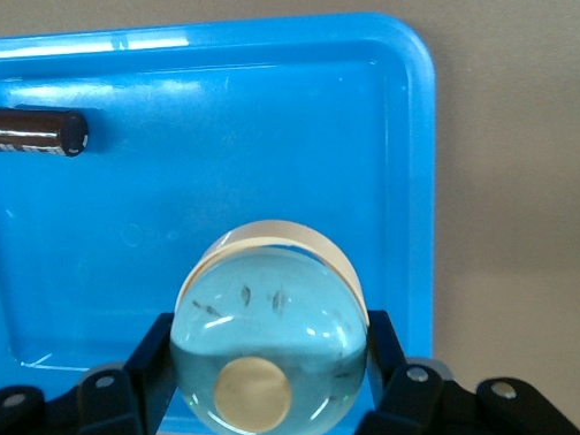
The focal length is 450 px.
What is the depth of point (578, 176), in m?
0.261
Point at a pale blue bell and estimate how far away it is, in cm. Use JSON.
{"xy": [271, 344], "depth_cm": 11.2}
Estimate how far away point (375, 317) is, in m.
0.147
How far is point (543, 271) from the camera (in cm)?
27.6
